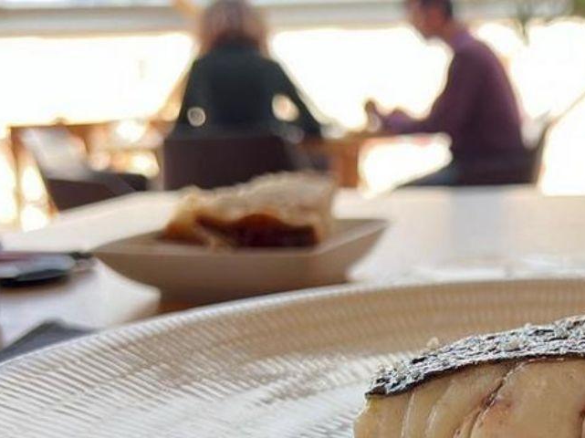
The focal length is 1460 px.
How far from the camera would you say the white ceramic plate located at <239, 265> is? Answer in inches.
31.7 in
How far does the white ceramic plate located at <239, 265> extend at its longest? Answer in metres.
0.151 m
